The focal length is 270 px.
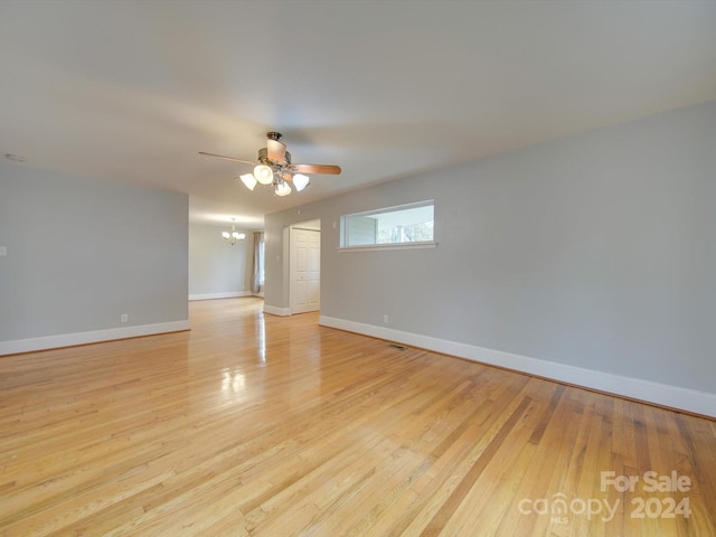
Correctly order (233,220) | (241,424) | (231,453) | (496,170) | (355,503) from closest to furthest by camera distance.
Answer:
(355,503) < (231,453) < (241,424) < (496,170) < (233,220)

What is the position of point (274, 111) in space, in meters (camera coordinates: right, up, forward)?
(-0.70, 1.33, 2.32)

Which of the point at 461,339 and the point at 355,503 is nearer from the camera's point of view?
the point at 355,503

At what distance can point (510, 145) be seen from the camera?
9.99 ft

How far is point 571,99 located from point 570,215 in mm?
1121

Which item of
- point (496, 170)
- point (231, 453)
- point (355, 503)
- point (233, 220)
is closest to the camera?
point (355, 503)

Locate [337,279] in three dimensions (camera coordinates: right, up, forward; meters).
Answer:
(-0.39, -0.20, 5.21)

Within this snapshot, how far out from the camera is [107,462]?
166 centimetres

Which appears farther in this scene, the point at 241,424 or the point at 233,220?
the point at 233,220

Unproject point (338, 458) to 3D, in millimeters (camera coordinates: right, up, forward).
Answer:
(-122, -1183, 1711)

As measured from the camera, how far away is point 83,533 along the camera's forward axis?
122 centimetres

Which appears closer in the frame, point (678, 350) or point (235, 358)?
point (678, 350)

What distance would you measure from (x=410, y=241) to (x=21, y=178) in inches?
215

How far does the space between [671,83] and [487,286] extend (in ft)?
7.22

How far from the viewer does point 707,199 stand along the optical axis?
2.22 m

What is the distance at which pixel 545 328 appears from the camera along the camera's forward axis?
116 inches

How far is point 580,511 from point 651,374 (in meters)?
1.85

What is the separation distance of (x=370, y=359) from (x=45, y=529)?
276 cm

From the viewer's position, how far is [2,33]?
155 centimetres

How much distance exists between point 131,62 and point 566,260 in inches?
156

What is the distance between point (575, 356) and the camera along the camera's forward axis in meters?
2.78

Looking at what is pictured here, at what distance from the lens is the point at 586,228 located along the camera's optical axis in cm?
272

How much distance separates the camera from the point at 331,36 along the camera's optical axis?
1.60 m
